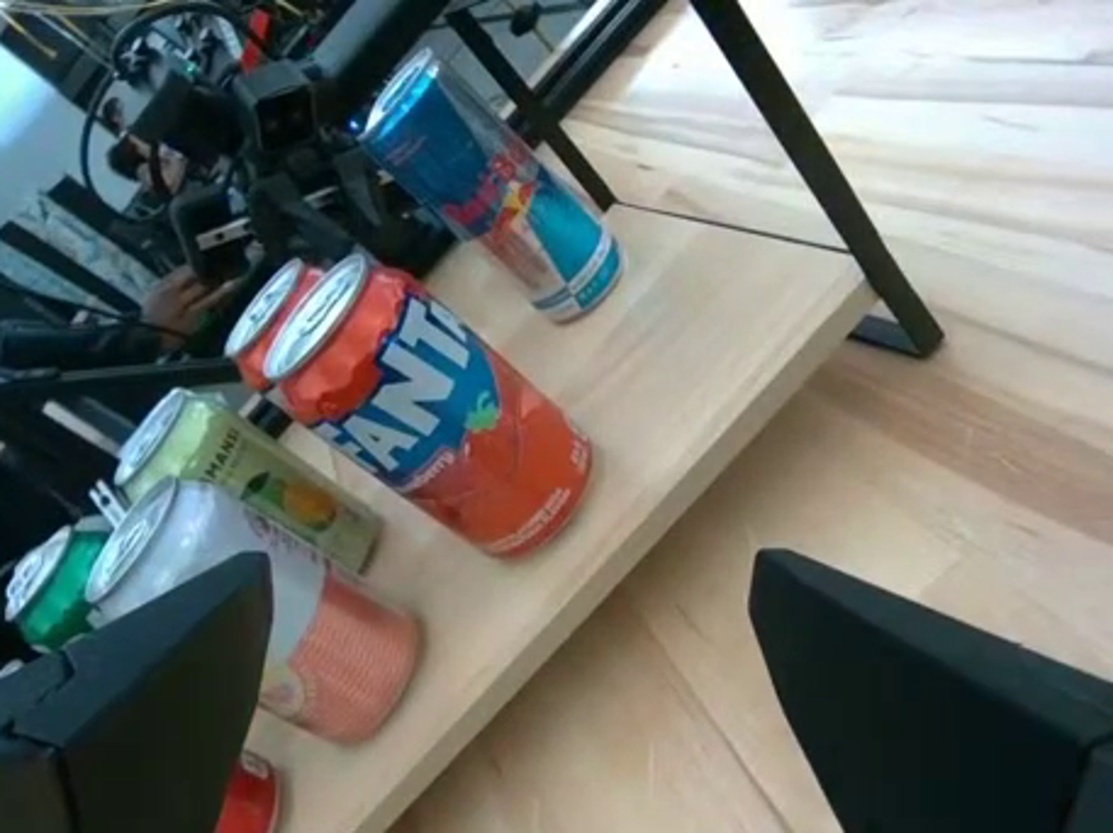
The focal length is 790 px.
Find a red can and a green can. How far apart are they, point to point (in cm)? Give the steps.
Red can: at (390, 378), depth ≈ 25.9 cm
Green can: at (196, 442), depth ≈ 36.2 cm
Difference in the image plane ≈ 9.9 cm
Depth difference = 36.2 − 25.9 = 10.3 cm
Straight-line distance = √(difference in the image plane² + depth difference²) = √(9.9² + 10.3²) = 14.3 cm
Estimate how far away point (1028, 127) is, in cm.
31.1
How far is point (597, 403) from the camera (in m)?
0.34
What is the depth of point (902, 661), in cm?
7.6
